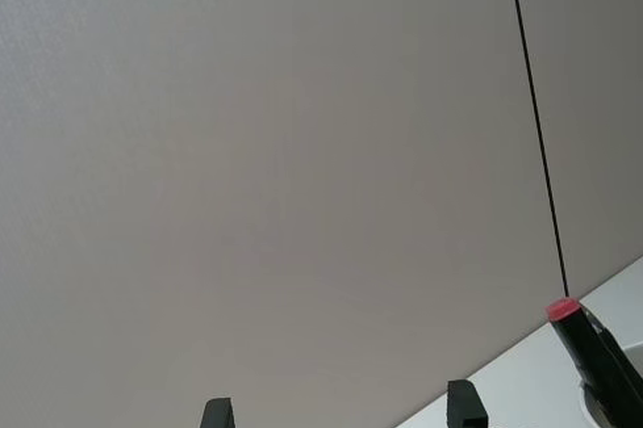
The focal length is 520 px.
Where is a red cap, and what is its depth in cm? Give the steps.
Position in the image: (564, 307)
Endpoints: (547, 316), (577, 301)
Size in the image = sqrt((577 - 547)^2 + (316 - 301)^2) = 34 px
Physical size ≈ 1.4 cm
Distance from the camera = focal length * physical size / size in the image = 520 * 1.4 / 34 = 21.4 cm
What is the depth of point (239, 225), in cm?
33.2
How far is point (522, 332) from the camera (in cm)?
47.1
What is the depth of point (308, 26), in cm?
33.6
